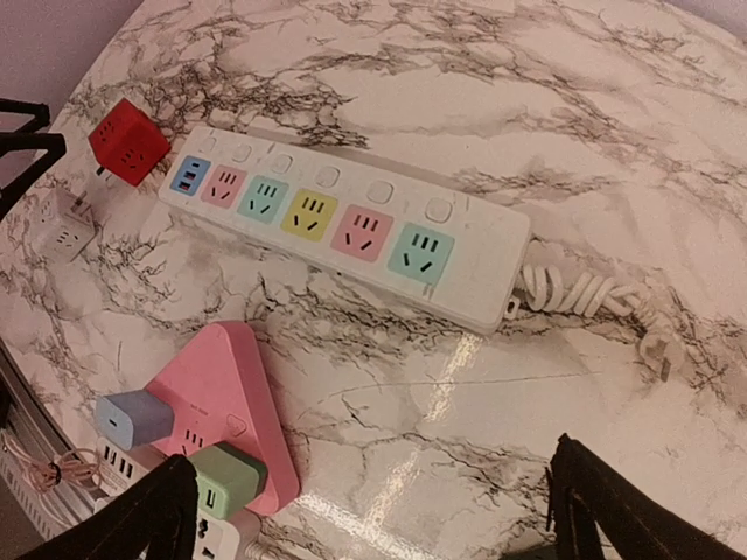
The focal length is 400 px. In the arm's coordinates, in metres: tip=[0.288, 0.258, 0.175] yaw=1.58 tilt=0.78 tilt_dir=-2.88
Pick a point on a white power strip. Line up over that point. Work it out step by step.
White power strip: pixel (434, 245)
Spot straight below the gripper: (427, 427)
Error right in the picture ≈ 0.012 m
Error up in the picture ≈ 0.113 m
Picture right, in the arm's axes = (cos(yaw), sin(yaw)) = (cos(1.58), sin(1.58)) = (-0.009, 1.000)
Picture up, in the arm's axes = (-sin(yaw), cos(yaw)) = (-1.000, -0.009)
Move = error right * picture right + error up * picture up = 0.012 * (-0.009, 1.000) + 0.113 * (-1.000, -0.009) = (-0.113, 0.011) m
Target = tip + move = (0.288, 0.258) + (-0.113, 0.011) = (0.175, 0.269) m
Distance to move = sqrt((-0.113)^2 + 0.011^2) = 0.114 m
Lined up already (within 0.02 m)? 0.114 >= 0.02, so no
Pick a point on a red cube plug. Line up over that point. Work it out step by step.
Red cube plug: pixel (128, 145)
Spot straight below the gripper: (427, 427)
Error right in the picture ≈ -0.265 m
Error up in the picture ≈ 0.245 m
Picture right, in the arm's axes = (cos(yaw), sin(yaw)) = (cos(1.58), sin(1.58)) = (-0.009, 1.000)
Picture up, in the arm's axes = (-sin(yaw), cos(yaw)) = (-1.000, -0.009)
Move = error right * picture right + error up * picture up = -0.265 * (-0.009, 1.000) + 0.245 * (-1.000, -0.009) = (-0.243, -0.267) m
Target = tip + move = (0.288, 0.258) + (-0.243, -0.267) = (0.045, -0.009) m
Distance to move = sqrt((-0.243)^2 + (-0.267)^2) = 0.361 m
Lined up already (within 0.02 m)? 0.361 >= 0.02, so no
